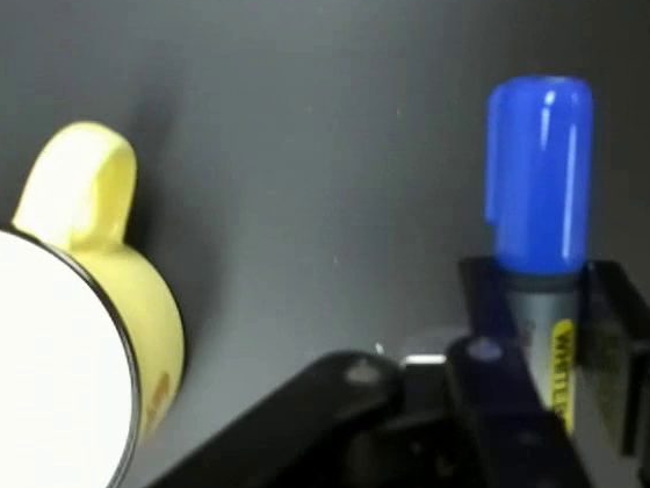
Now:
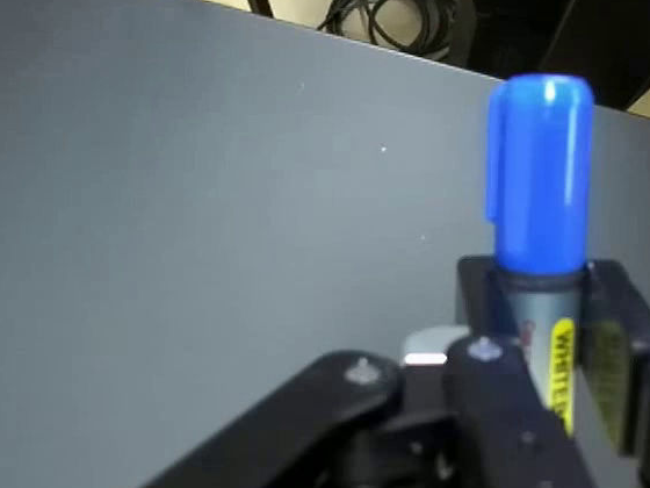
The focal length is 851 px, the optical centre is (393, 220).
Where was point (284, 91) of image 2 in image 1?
out of view
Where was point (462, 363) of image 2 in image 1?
on the gripper
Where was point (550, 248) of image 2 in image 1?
moved
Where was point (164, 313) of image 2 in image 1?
out of view
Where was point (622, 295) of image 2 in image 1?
on the gripper
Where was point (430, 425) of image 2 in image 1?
on the gripper
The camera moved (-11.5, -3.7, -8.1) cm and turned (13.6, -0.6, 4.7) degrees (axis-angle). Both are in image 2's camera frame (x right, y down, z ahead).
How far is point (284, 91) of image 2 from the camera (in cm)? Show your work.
Same point in image 1: out of view, so can't triangulate
Estimated depth ≈ 42.8 cm
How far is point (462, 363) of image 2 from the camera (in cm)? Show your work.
Same point in image 1: it moves with the camera, so can't triangulate
Estimated depth ≈ 12.5 cm
